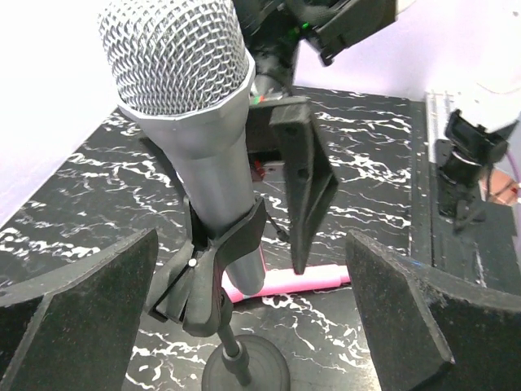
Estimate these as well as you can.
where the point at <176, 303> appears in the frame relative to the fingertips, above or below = below
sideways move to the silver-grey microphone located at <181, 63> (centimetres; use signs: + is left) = +1.9
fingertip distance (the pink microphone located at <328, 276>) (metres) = 0.333
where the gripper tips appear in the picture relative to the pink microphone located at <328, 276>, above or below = above
